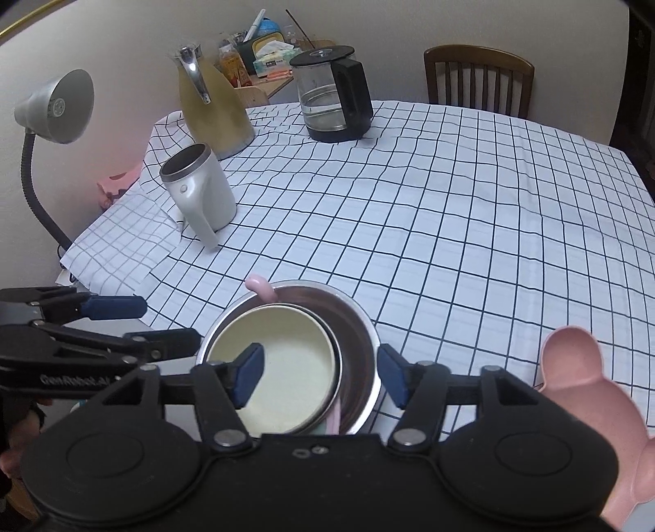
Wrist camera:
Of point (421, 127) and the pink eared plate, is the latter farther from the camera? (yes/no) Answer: no
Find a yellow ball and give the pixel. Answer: no yellow ball in this image
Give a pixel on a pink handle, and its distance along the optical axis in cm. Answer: (262, 287), 29 centimetres
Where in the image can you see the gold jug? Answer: (213, 107)
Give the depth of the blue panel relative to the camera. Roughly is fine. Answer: not in this picture
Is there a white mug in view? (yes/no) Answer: yes
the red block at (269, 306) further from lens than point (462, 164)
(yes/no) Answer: not in view
